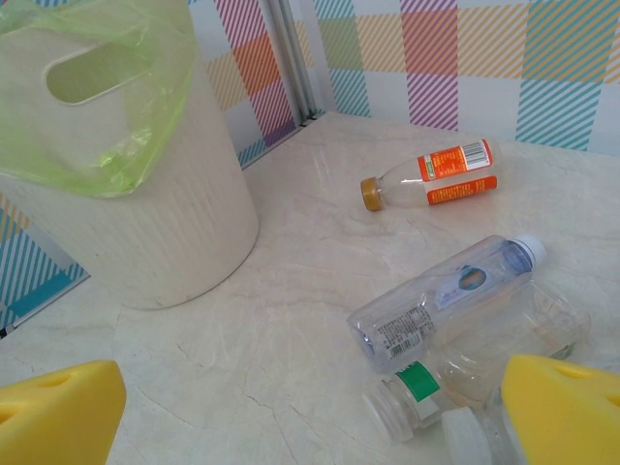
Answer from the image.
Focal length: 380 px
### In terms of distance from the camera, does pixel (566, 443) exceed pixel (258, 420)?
No.

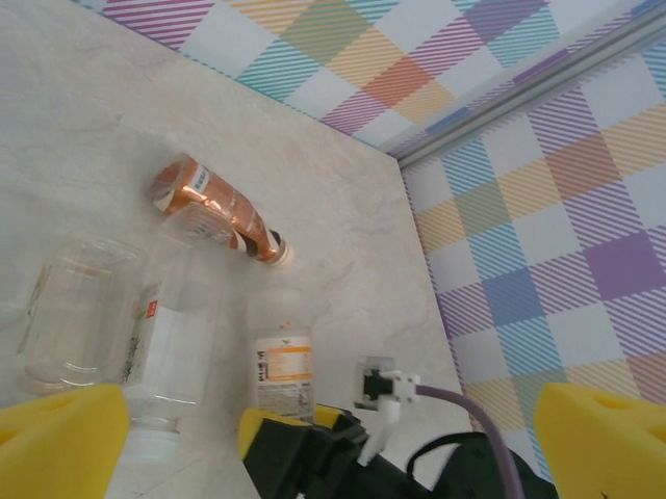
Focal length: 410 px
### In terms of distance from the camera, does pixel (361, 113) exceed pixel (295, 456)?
Yes.

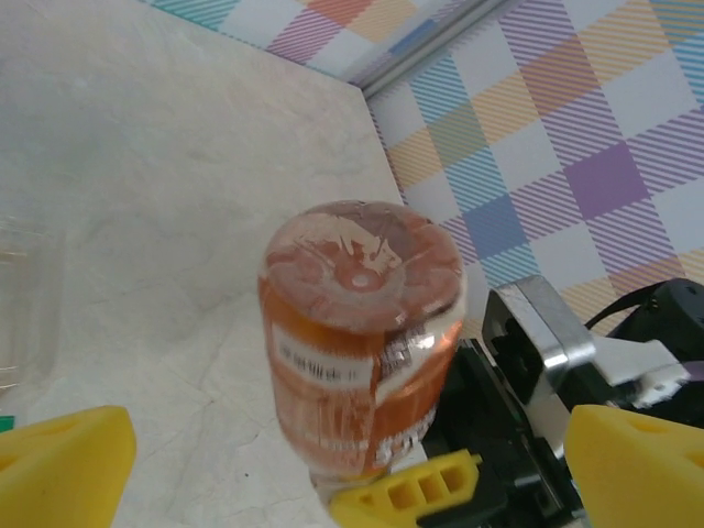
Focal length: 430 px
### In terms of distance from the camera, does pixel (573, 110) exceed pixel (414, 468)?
Yes.

